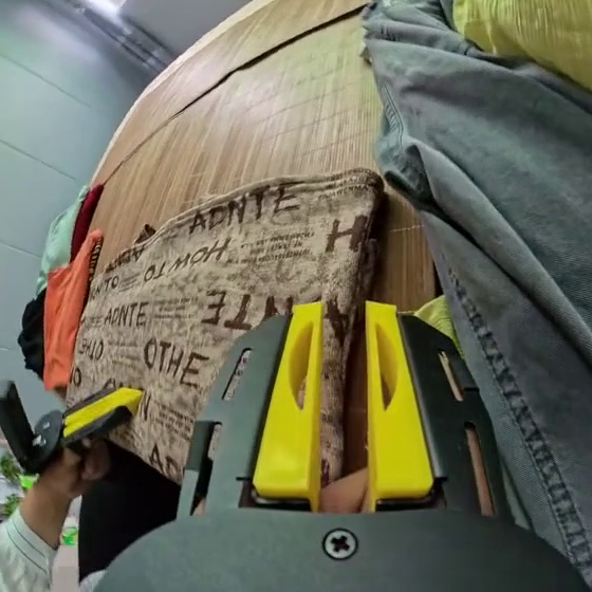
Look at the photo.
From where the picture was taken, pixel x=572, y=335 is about 0.07 meters away.
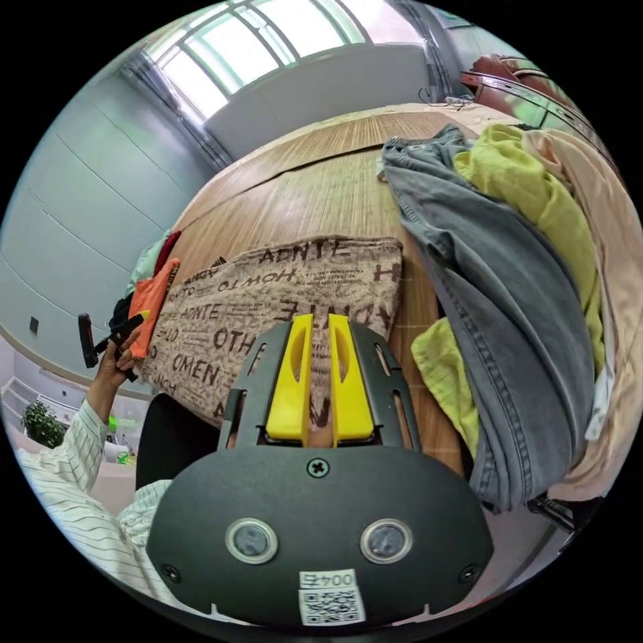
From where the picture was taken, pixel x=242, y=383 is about 0.07 meters away.
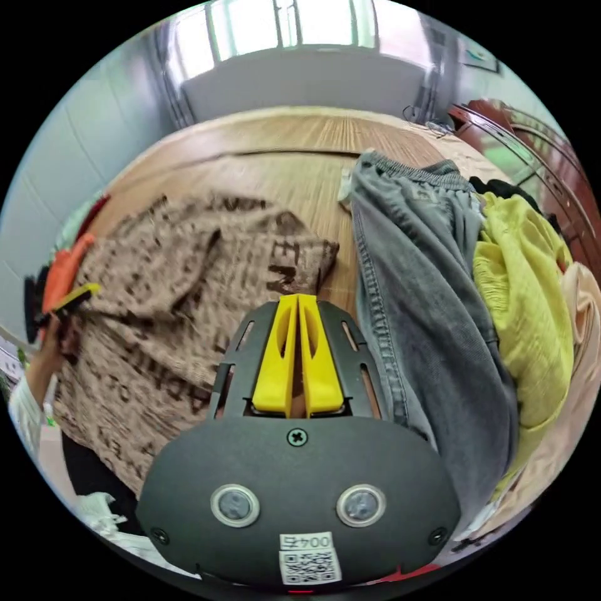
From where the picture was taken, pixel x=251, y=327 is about 0.09 meters away.
